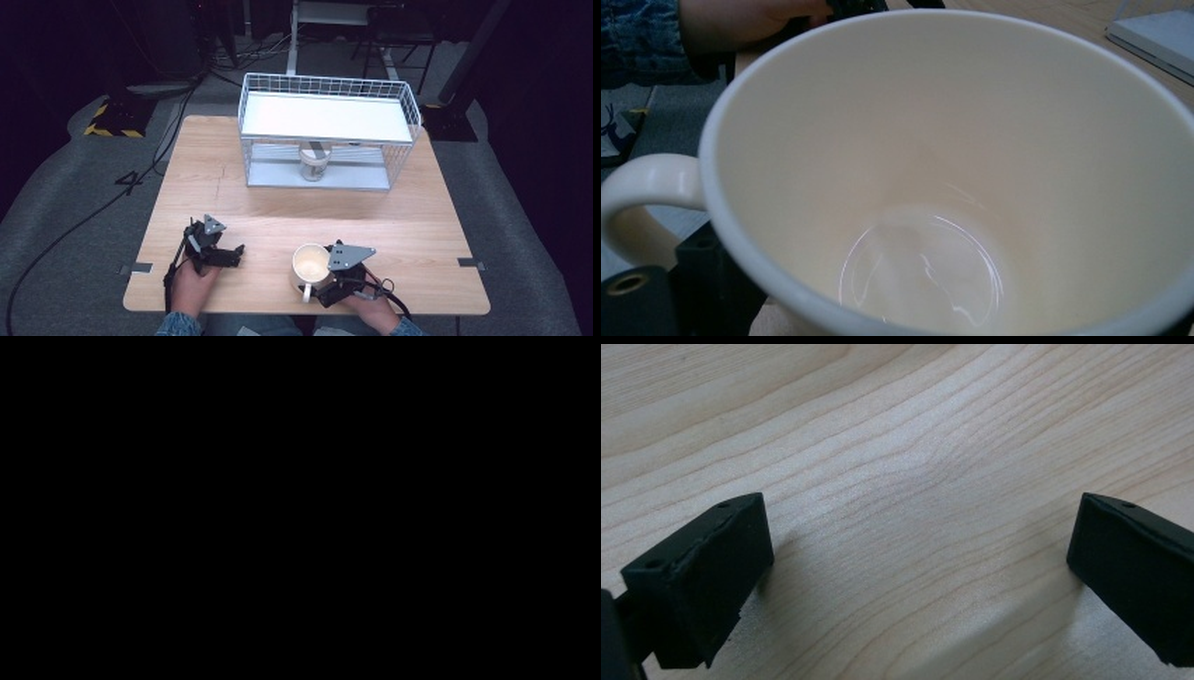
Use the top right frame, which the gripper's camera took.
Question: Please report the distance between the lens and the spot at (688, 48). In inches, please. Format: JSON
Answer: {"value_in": 8.7}

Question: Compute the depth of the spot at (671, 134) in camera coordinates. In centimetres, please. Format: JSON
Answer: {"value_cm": 89.6}

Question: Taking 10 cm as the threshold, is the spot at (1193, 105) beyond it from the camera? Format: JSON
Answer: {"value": true}

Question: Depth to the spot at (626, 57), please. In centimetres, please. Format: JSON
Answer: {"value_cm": 20.9}

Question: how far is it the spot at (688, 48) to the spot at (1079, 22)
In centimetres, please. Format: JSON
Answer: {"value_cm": 34.5}

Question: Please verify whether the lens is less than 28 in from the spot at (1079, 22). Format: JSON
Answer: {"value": true}

